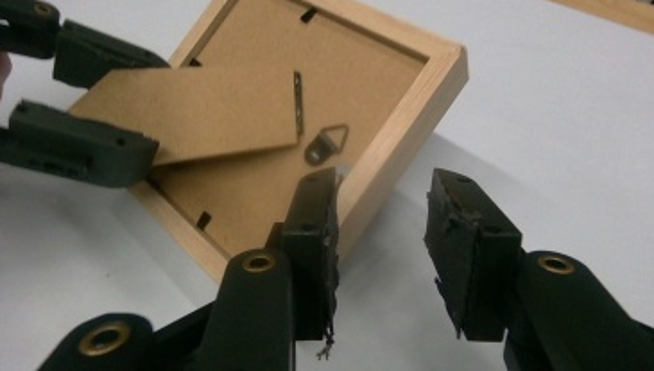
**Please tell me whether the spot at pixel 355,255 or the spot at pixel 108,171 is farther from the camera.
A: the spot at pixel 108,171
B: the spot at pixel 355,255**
B

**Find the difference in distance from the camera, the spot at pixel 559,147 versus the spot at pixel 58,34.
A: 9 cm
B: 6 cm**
B

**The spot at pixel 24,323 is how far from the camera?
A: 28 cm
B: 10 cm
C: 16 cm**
C

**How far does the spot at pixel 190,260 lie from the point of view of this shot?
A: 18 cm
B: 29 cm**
A

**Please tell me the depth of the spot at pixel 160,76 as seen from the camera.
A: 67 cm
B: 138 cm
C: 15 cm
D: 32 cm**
C

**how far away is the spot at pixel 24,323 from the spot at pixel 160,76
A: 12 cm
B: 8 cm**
A

